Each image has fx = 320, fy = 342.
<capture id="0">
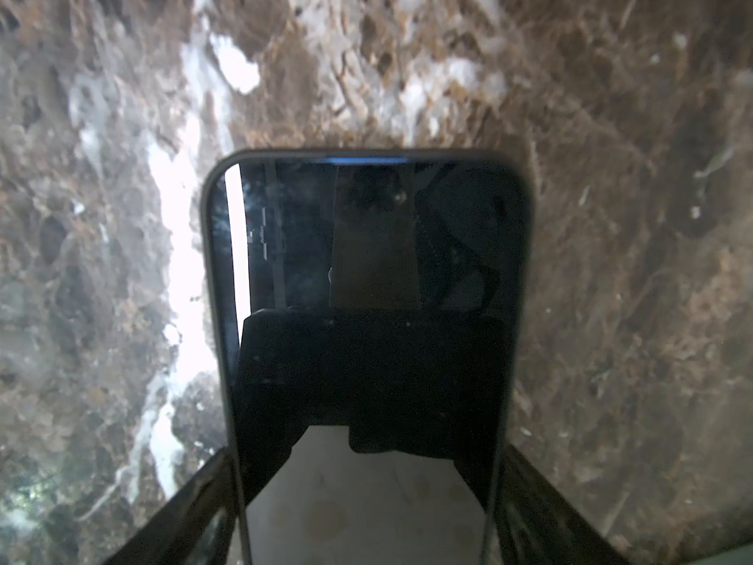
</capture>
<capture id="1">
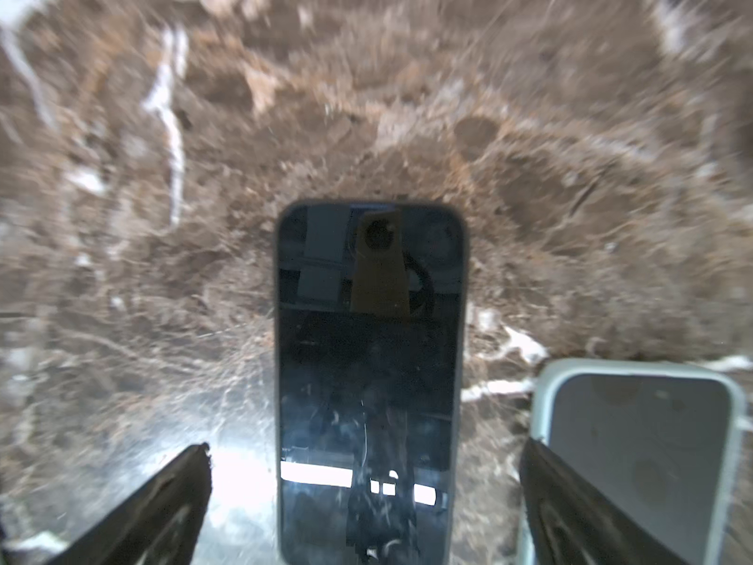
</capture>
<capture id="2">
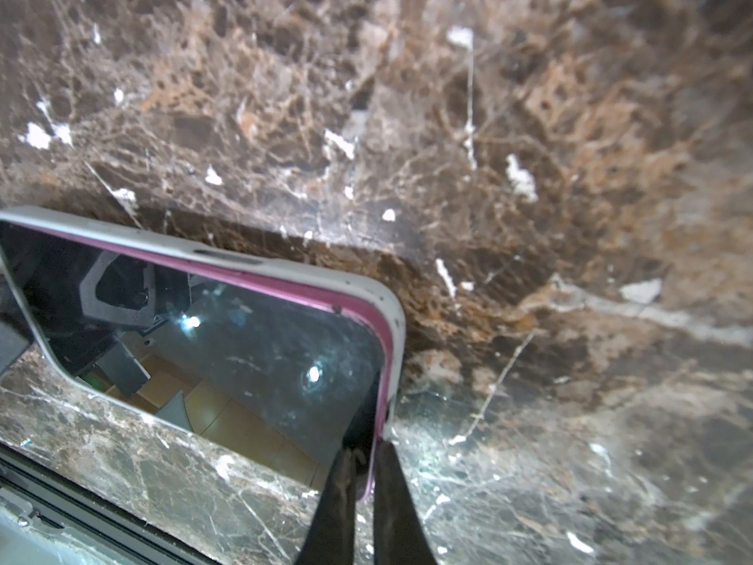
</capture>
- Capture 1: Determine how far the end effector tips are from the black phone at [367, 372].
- 39mm.
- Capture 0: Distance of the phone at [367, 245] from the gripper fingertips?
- 60mm.
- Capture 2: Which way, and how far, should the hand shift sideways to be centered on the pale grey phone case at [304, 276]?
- 15mm to the left.
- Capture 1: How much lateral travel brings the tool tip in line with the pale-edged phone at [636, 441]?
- 108mm to the right.
